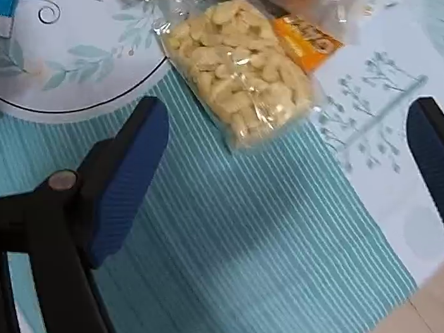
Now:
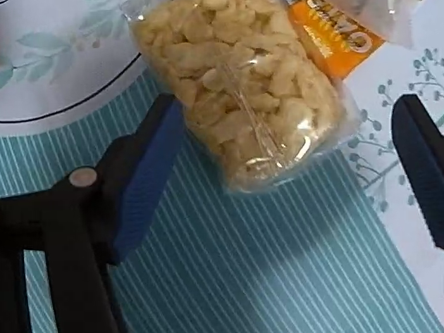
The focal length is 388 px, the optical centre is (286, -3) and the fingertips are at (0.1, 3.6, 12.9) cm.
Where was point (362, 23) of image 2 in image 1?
[325, 32]
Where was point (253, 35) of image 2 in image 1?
[249, 40]
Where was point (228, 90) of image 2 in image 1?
[233, 78]
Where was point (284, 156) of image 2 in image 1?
[272, 120]
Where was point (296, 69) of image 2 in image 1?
[279, 62]
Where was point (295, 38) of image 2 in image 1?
[277, 42]
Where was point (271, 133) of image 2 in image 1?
[264, 107]
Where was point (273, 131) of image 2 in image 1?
[265, 105]
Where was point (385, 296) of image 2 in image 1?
[356, 239]
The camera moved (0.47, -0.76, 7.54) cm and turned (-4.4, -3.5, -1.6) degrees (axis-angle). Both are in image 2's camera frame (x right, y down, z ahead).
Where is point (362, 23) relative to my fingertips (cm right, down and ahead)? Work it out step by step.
In image 1: (325, 32)
Lens distortion: small
Without the rotation = (325, 32) rotated by (4.4, 3.5, 1.6) degrees = (348, 4)
Shift in y = 4 - 23 = -19 px
Pixels from centre = 4 - (-3) = 7 px
Depth = (focal length * move down - pixels from centre * move ahead) / shift = (388 * (-0.76) - 7 * 7.54) / (-19) = (-294.88 - 52.78) / (-19) = -347.66 / (-19) = 18.3 cm
Right of the camera = (x - centre x) * depth / focal length = (362 - 286) * 18.3 / 388 = 3.6 cm
Down from the camera = (y - centre y) * depth / focal length = (23 - (-3)) * 18.3 / 388 = 1.2 cm
From the fingertips = (right, down, depth) - fingertips = (3.6, 1.2, 18.3) - (0.1, 3.6, 12.9) = (3.5, -2.4, 5.4) cm
Between the fingers? no
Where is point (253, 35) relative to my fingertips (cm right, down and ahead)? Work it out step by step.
In image 1: (249, 40)
Lens distortion: small
Without the rotation = (249, 40) rotated by (4.4, 3.5, 1.6) degrees = (272, 9)
Shift in y = 9 - 35 = -26 px
Pixels from centre = 9 - (-3) = 12 px
Depth = (focal length * move down - pixels from centre * move ahead) / shift = (388 * (-0.76) - 12 * 7.54) / (-26) = (-294.88 - 90.48) / (-26) = -385.36 / (-26) = 14.8 cm
Right of the camera = (x - centre x) * depth / focal length = (253 - 286) * 14.8 / 388 = -1.3 cm
Down from the camera = (y - centre y) * depth / focal length = (35 - (-3)) * 14.8 / 388 = 1.4 cm
From the fingertips = (right, down, depth) - fingertips = (-1.3, 1.4, 14.8) - (0.1, 3.6, 12.9) = (-1.4, -2.2, 1.9) cm
Between the fingers? no
